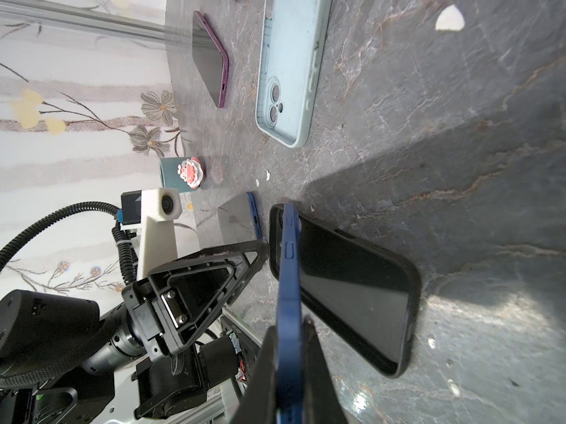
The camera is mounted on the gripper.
Give me the direct distance from the empty black phone case at (357, 293) to pixel (324, 377).
Answer:
4.2in
Could you work out the distance between pixel (54, 199) and pixel (288, 96)?
Answer:
26.8in
Pixel (73, 258) is how far from pixel (438, 363)?
Answer:
29.8in
i need the depth for the empty black phone case at (357, 293)
Answer:
6.6in
Can you measure pixel (518, 168) to pixel (442, 186)?
Answer:
1.1in
Work out how far pixel (324, 377) is from the camera's viewpoint.
Answer:
2.7in
Depth order question: does pixel (288, 96) come after pixel (442, 186) going away from the camera? Reply YES or NO.
Answer:
YES
Work out how far pixel (73, 258) is from the camera's viewpoint.
Answer:
23.8in
